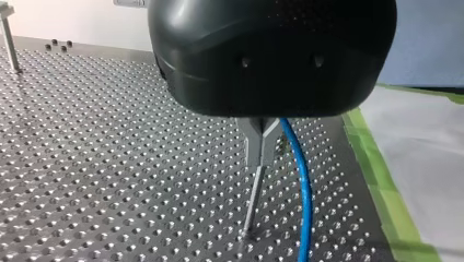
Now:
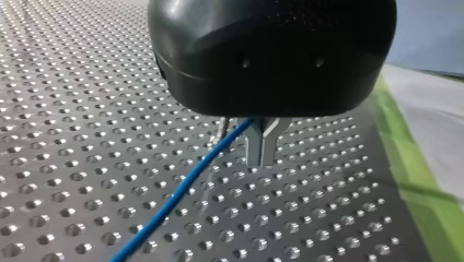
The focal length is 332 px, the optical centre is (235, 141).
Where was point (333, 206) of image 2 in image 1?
out of view
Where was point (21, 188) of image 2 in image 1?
out of view
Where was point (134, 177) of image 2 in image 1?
out of view
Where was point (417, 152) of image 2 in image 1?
[400, 201]
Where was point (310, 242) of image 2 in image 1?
out of view
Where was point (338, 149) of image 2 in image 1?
[339, 214]
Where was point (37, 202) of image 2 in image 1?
out of view
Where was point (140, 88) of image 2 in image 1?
[166, 182]
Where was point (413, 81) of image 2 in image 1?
[386, 106]
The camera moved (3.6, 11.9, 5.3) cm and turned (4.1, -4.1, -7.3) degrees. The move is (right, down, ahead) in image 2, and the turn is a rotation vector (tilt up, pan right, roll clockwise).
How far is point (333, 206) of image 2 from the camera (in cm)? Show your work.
Same point in image 1: out of view, so can't triangulate
Depth by eye ~ 23.9 cm
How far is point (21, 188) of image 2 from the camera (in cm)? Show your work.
Same point in image 1: out of view, so can't triangulate
Depth by eye ~ 19.7 cm
